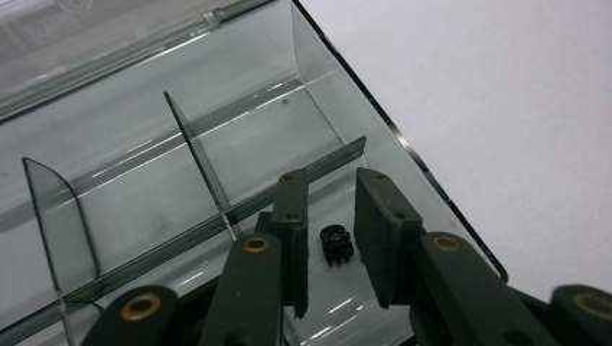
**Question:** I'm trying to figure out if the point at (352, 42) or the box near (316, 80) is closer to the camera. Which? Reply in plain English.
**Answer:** Out of the point at (352, 42) and the box near (316, 80), closest to the camera is the box near (316, 80).

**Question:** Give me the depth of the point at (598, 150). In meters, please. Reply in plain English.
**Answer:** The estimated depth of the point at (598, 150) from the camera is 0.144 m.

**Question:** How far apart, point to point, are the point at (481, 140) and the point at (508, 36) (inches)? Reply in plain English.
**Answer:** The real-world distance between the point at (481, 140) and the point at (508, 36) is approximately 2.7 in.

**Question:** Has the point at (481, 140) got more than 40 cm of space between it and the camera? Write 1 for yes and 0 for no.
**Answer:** 0

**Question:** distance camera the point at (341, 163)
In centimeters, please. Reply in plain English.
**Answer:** The point at (341, 163) appears at a camera distance of 13.0 cm.

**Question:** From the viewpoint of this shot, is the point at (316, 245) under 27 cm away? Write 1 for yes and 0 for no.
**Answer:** 1

